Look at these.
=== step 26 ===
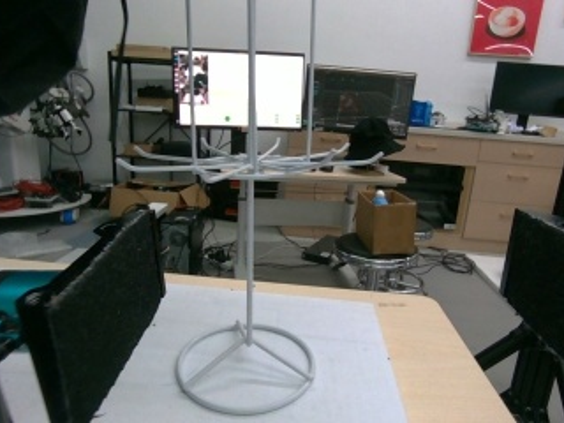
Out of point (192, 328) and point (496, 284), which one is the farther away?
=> Point (496, 284)
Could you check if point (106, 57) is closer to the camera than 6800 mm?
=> Yes
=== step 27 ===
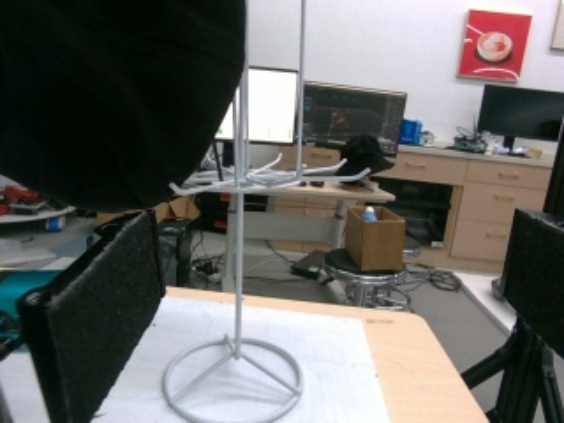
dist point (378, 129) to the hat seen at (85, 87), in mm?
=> 1874 mm
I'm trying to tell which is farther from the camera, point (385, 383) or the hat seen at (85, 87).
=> Point (385, 383)
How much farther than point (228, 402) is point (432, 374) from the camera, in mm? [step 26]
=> 72 mm
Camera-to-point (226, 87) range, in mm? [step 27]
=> 224 mm
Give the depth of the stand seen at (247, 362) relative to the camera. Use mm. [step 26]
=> 390 mm
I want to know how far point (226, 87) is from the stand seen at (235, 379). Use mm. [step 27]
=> 289 mm
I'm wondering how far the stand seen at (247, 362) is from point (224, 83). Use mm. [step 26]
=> 1630 mm
